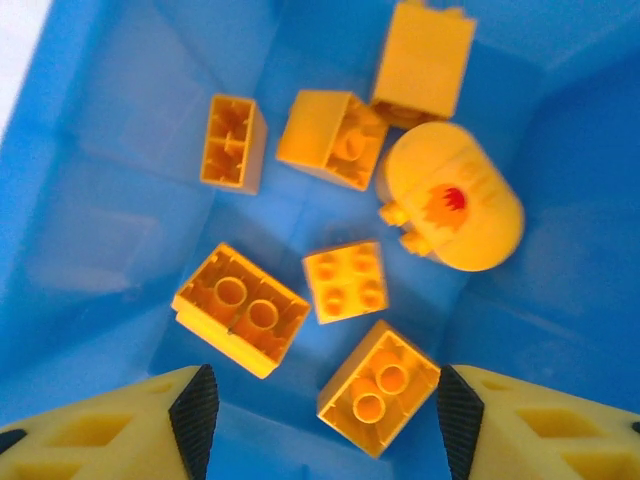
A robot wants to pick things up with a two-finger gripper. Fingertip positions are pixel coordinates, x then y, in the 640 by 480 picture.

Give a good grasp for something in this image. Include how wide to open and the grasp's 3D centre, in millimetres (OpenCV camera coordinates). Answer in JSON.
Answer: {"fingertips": [[240, 380], [322, 266]], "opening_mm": 64, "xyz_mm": [-18, 38, 177]}

